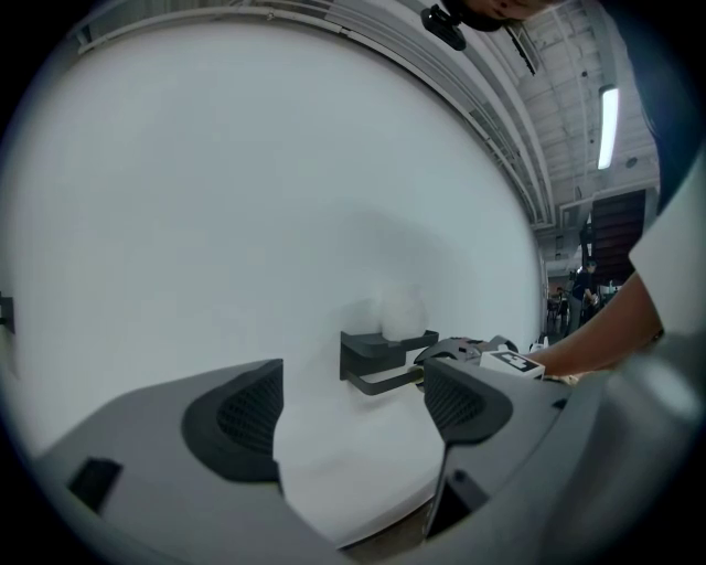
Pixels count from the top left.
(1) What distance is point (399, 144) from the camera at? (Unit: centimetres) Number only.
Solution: 42.1
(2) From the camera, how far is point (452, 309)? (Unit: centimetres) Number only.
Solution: 44.3
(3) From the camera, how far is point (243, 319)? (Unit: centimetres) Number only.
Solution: 21.6
